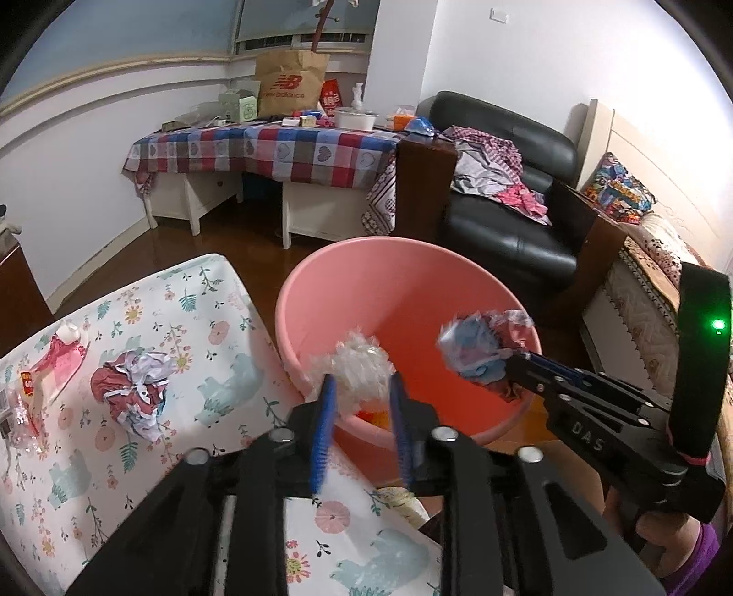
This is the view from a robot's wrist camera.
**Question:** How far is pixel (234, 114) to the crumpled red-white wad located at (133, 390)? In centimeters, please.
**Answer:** A string stretched from pixel (234, 114) to the crumpled red-white wad located at (133, 390) would measure 134.5 cm.

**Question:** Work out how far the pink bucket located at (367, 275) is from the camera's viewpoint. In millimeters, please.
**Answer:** The distance between the lens and the pink bucket located at (367, 275) is 305 mm.

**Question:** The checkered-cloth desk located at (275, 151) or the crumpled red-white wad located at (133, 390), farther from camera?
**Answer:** Of the two, the checkered-cloth desk located at (275, 151) and the crumpled red-white wad located at (133, 390), the farther is the checkered-cloth desk.

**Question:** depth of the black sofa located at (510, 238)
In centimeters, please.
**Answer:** In this image, the depth of the black sofa located at (510, 238) is roughly 82.2 cm.

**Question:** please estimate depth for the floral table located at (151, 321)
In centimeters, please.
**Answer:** From the lens, the floral table located at (151, 321) is about 21.3 cm away.

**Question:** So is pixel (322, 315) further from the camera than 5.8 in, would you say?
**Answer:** yes

